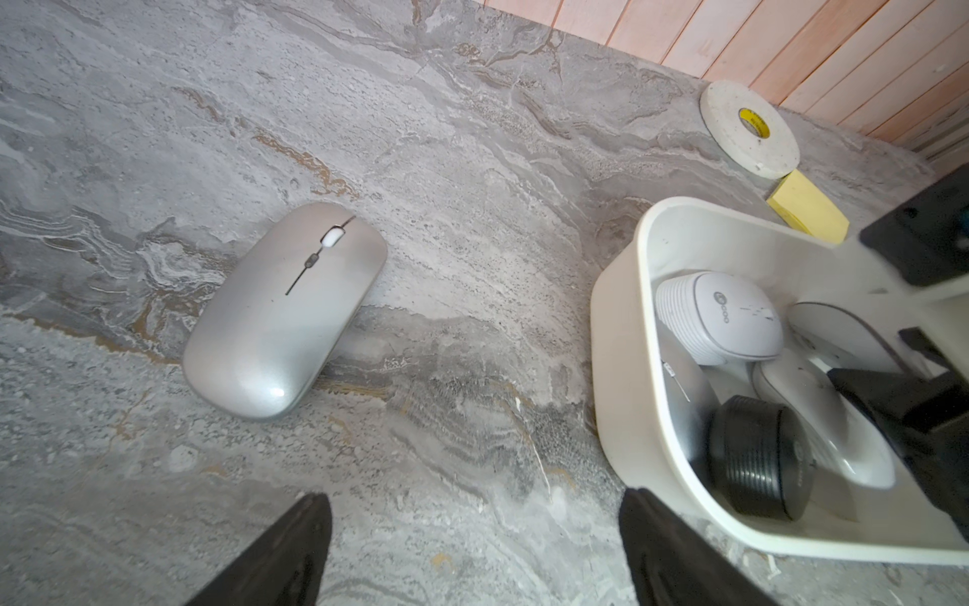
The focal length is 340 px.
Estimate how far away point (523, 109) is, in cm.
28.4
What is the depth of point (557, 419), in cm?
19.5
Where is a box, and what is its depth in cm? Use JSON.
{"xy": [618, 368], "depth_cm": 17.2}
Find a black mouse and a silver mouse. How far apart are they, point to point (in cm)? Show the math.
Black mouse: pixel (754, 462), depth ~ 16.6 cm
Silver mouse: pixel (283, 308), depth ~ 15.2 cm
Offset in the image plane ~ 23.4 cm
Depth offset = 16.6 - 15.2 = 1.4 cm
Straight-line distance = sqrt(offset in the image plane**2 + depth offset**2) = sqrt(23.4**2 + 1.4**2) = 23.4 cm
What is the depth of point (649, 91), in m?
0.349
